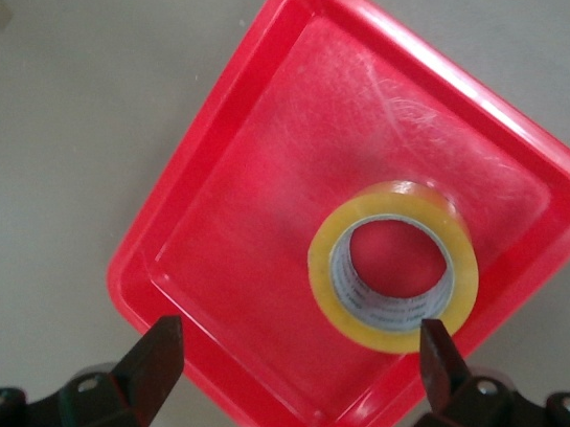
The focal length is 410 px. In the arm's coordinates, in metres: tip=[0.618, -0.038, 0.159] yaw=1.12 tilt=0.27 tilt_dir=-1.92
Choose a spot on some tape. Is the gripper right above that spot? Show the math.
Tape: pixel (394, 265)
Where the gripper would land: (369, 228)
Offset right in the image ≈ 0.019 m
Offset up in the image ≈ -0.028 m
Image right, in the arm's axes = (cos(yaw), sin(yaw)) = (cos(1.12), sin(1.12)) = (0.436, 0.900)
Image up, in the arm's axes = (-sin(yaw), cos(yaw)) = (-0.900, 0.436)
Move = offset right * image right + offset up * image up = 0.019 * (0.436, 0.900) + (-0.028) * (-0.900, 0.436) = (0.033, 0.005) m
New position = tip + move = (0.618, -0.038) + (0.033, 0.005) = (0.651, -0.033) m
Distance to move = sqrt(0.033^2 + 0.005^2) = 0.033 m
Lined up (within 0.02 m)? 0.033 >= 0.02, so no
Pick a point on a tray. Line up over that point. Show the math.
Tray: pixel (236, 190)
Where the gripper would land: (369, 228)
Offset right in the image ≈ -0.114 m
Offset up in the image ≈ 0.026 m
Image right, in the arm's axes = (cos(yaw), sin(yaw)) = (cos(1.12), sin(1.12)) = (0.436, 0.900)
Image up, in the arm's axes = (-sin(yaw), cos(yaw)) = (-0.900, 0.436)
Move = offset right * image right + offset up * image up = -0.114 * (0.436, 0.900) + 0.026 * (-0.900, 0.436) = (-0.073, -0.091) m
New position = tip + move = (0.618, -0.038) + (-0.073, -0.091) = (0.545, -0.129) m
Distance to move = sqrt((-0.073)^2 + (-0.091)^2) = 0.117 m
Lined up already (within 0.02 m)? 0.117 >= 0.02, so no
